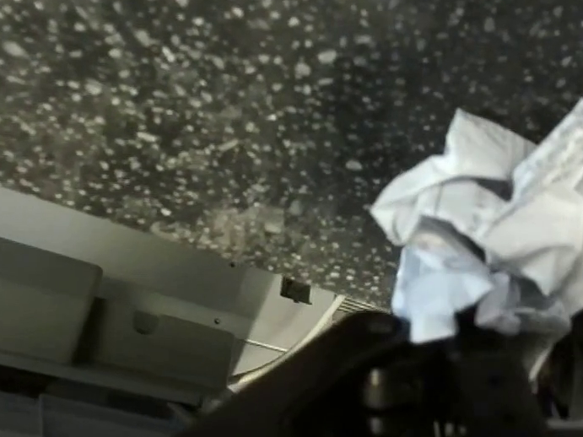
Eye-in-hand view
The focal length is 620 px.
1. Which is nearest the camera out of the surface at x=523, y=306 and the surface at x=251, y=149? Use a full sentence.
Between the surface at x=523, y=306 and the surface at x=251, y=149, the lens is nearest to the surface at x=523, y=306.
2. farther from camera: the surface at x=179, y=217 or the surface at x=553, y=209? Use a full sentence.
Ranking the surface at x=179, y=217 and the surface at x=553, y=209 by depth, the farther comes out as the surface at x=179, y=217.
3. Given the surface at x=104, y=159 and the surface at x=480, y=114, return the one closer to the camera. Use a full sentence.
The surface at x=104, y=159 and the surface at x=480, y=114 differ in depth, and the closer of them is the surface at x=480, y=114.
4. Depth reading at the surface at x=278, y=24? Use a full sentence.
Looking through the camera, the surface at x=278, y=24 is about 120 mm away.
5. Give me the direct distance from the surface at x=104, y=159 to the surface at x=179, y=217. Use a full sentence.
The distance from the surface at x=104, y=159 to the surface at x=179, y=217 is 25 mm.
